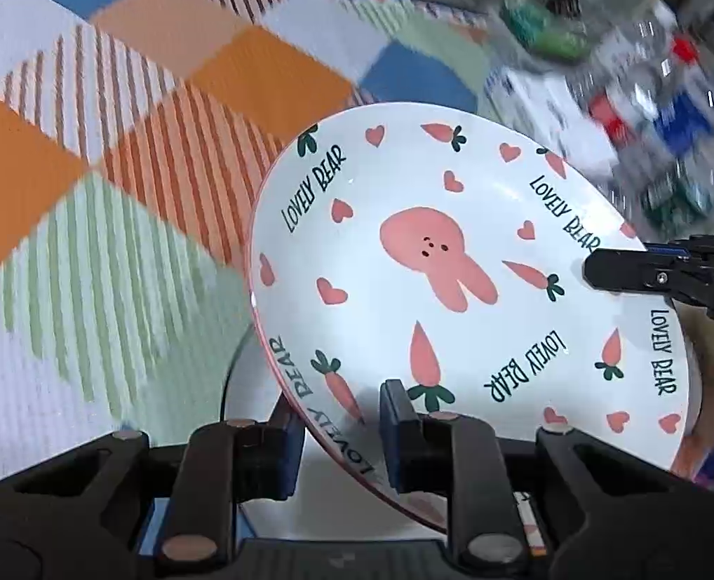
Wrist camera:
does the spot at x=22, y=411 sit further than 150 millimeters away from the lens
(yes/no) yes
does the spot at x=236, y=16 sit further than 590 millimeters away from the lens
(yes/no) no
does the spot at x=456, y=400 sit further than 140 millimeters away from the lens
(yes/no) yes
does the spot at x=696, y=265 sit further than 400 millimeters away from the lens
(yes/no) no
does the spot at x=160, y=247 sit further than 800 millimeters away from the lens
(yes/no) no
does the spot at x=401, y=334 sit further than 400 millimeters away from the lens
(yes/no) no
